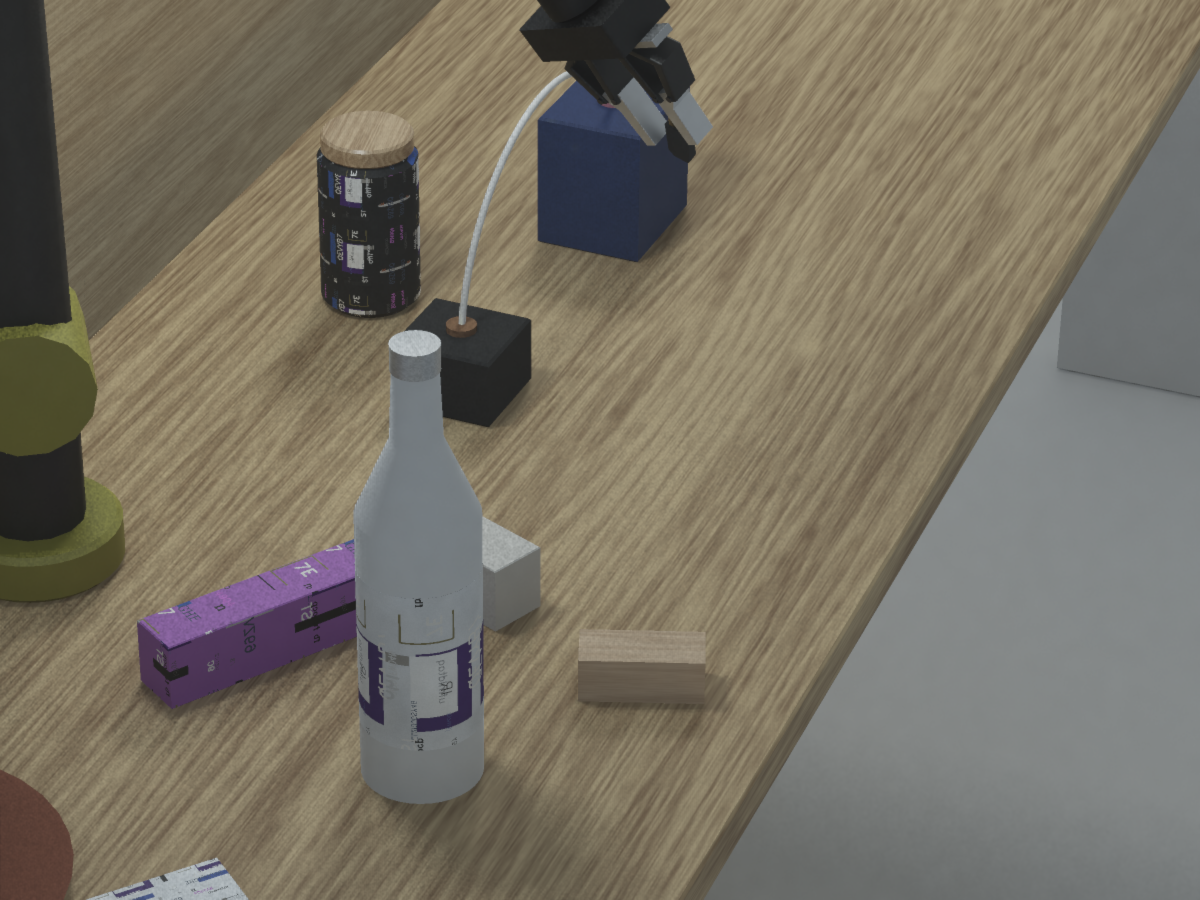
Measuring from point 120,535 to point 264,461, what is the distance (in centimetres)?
15.9

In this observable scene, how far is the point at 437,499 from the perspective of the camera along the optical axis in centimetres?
215.8

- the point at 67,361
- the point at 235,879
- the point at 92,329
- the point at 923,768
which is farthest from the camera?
the point at 923,768

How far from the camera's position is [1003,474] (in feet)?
13.48

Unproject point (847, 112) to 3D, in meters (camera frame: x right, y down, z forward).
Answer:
(0.204, -0.278, 3.063)

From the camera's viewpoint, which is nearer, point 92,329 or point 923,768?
point 92,329

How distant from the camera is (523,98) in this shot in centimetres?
307.9

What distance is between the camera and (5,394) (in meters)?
2.36

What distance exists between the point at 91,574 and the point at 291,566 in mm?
145

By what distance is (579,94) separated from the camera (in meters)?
2.84

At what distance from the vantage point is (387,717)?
2229mm

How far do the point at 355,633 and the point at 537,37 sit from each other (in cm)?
40.2

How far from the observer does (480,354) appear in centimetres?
261.5

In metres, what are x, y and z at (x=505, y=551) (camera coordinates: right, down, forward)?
(-0.061, 0.066, 2.410)

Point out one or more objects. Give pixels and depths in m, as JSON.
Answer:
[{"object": "jar", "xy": [369, 214], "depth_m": 2.711}, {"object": "block", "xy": [641, 666], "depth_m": 2.334}]

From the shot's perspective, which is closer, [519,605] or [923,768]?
[519,605]

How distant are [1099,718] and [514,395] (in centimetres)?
123.4

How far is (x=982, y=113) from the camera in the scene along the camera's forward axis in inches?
120.62
